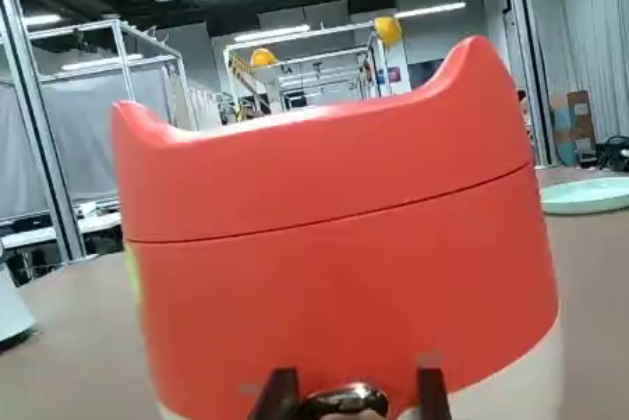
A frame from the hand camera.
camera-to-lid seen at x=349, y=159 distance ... 16.3 cm.
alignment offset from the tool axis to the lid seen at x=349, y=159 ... 0.4 cm left, then 6.6 cm up.
